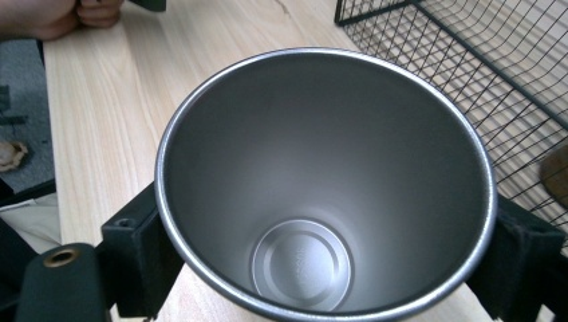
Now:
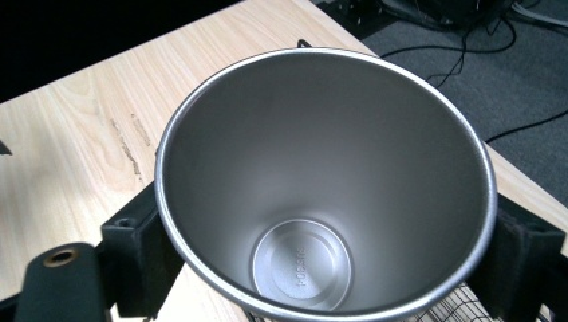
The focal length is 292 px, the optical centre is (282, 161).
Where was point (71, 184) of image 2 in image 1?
[226, 14]
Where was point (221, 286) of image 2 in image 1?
on the gripper
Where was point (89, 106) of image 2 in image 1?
out of view
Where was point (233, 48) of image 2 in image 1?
out of view
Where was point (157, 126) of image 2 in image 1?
out of view
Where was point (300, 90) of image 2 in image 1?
moved
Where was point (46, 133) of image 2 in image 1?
out of view
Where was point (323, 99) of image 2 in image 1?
moved
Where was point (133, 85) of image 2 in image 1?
out of view
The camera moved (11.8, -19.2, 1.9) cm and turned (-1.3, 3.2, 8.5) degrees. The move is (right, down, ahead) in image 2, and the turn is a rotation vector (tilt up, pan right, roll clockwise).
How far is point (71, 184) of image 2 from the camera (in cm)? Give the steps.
In image 1: (226, 14)
Lens distortion: small
With the camera's turn undone = (226, 14) rotated by (1.3, -3.2, -8.5) degrees = (186, 15)
Shift in y = 15 - 184 = -169 px
Pixels from centre = 15 - 161 = -146 px
Depth = (focal length * move down - pixels from centre * move ahead) / shift = (292 * (-19.2) - (-146) * 1.9) / (-169) = (-5606.4 - (-277.4)) / (-169) = -5329 / (-169) = 31.5 cm
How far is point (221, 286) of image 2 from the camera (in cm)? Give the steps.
In image 1: it moves with the camera, so can't triangulate
Estimated depth: about 5.5 cm
